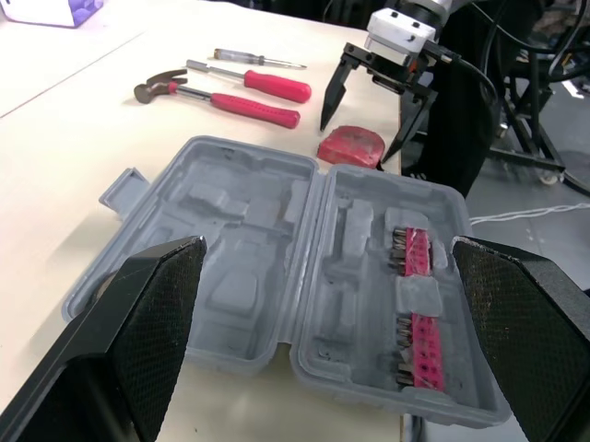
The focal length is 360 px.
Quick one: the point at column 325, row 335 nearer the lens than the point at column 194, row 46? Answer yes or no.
yes
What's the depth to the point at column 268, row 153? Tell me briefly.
13.0 inches, roughly.
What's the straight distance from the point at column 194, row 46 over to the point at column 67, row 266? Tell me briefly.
Approximately 16.2 inches.
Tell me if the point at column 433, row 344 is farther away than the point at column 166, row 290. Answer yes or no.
yes
